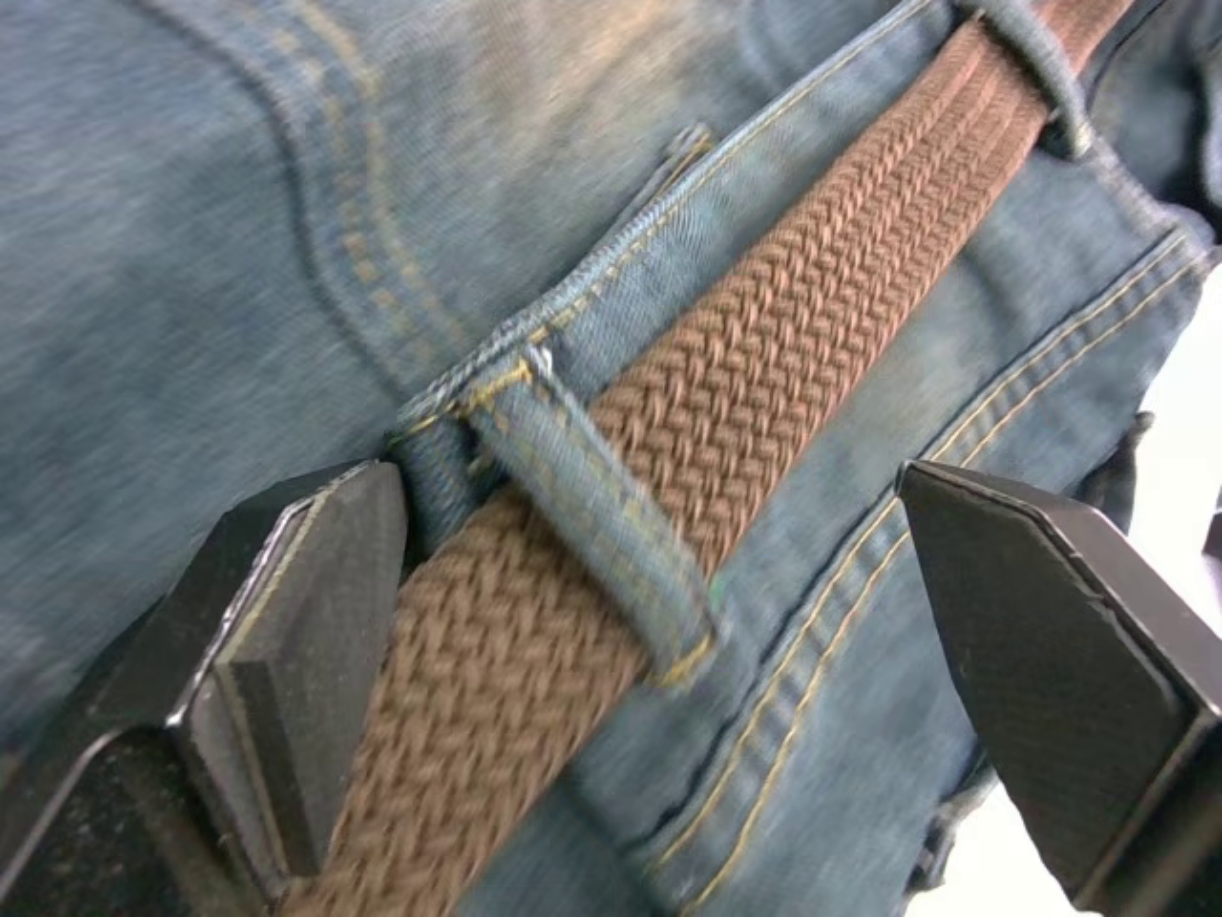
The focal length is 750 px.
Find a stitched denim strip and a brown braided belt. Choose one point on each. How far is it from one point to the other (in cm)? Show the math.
Stitched denim strip: pixel (531, 425), depth ≈ 9.6 cm
Brown braided belt: pixel (510, 658), depth ≈ 9.2 cm
Gap across the image ≈ 2.9 cm
Depth gap = 9.6 - 9.2 = 0.4 cm
Straight-line distance = √(gap across the image² + depth gap²) = √(2.9² + 0.4²) = 2.9 cm
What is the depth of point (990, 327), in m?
0.173
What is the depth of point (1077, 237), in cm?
18.7
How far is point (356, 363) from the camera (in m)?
0.107
